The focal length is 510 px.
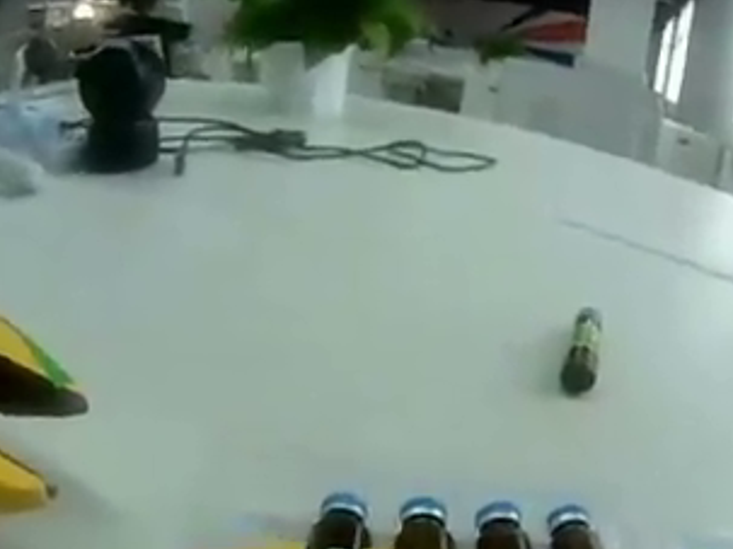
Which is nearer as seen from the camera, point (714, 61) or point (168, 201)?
point (168, 201)

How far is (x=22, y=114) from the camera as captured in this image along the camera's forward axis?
52.3cm

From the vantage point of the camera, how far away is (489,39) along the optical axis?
4.590m

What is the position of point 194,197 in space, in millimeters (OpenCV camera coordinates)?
(-148, -68, 423)

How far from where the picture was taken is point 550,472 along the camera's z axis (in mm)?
182

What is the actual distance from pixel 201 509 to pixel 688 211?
2.366 ft

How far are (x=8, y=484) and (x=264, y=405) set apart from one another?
4.56 inches

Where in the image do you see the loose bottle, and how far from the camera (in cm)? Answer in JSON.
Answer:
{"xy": [579, 351], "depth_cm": 23.5}

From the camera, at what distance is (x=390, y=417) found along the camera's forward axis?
20.5 cm

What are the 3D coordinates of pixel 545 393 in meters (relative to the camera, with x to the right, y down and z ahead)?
(0.086, 0.056, 0.229)

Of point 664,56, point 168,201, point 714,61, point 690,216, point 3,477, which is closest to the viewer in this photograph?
point 3,477

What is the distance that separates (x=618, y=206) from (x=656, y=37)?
508.1cm

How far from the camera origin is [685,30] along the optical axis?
13.325ft

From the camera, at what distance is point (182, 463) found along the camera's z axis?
167mm

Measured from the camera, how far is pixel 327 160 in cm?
57.0

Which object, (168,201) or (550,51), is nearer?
(168,201)

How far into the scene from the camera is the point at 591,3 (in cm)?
414.7

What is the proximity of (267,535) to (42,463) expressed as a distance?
9.0 centimetres
